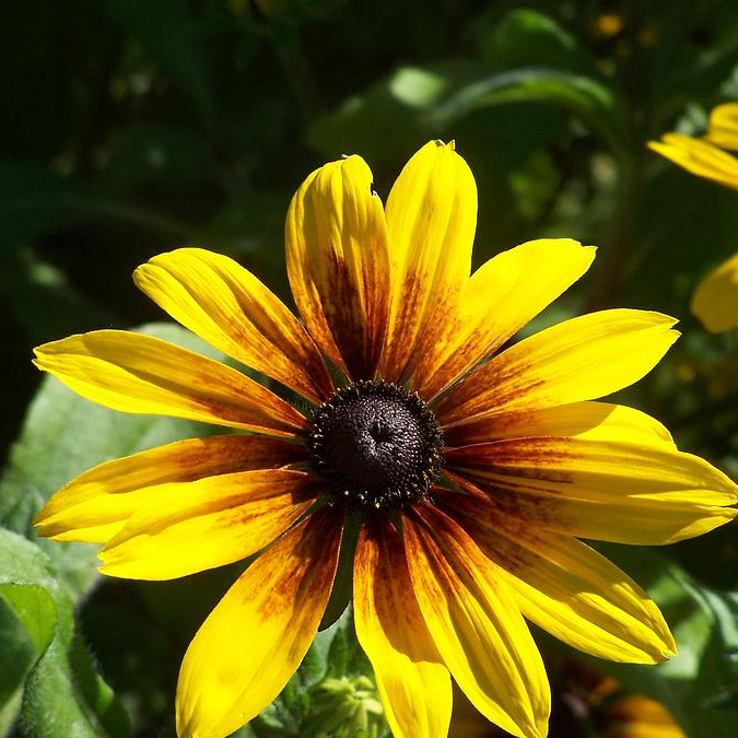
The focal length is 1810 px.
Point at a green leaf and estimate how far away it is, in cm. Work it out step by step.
Position in the image: (78, 451)
Edge pixels: (19, 531), (180, 328)
Size in pixels = √((180 − 19)² + (531 − 328)²) = 259 px
Actual size ≈ 4.0 cm
Distance = focal length × actual size / size in pixels = 1810 × 4.0 / 259 = 28.0 cm
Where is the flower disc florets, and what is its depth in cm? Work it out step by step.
Position in the image: (376, 445)
Edge pixels: (319, 406), (432, 483)
Size in pixels = √((432 − 319)² + (483 − 406)²) = 137 px
Actual size ≈ 1.8 cm
Distance = focal length × actual size / size in pixels = 1810 × 1.8 / 137 = 23.8 cm
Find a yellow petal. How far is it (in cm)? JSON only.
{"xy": [600, 487], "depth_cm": 23.4}
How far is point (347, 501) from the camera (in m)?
0.241
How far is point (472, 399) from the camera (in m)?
0.246
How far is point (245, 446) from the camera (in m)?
0.236
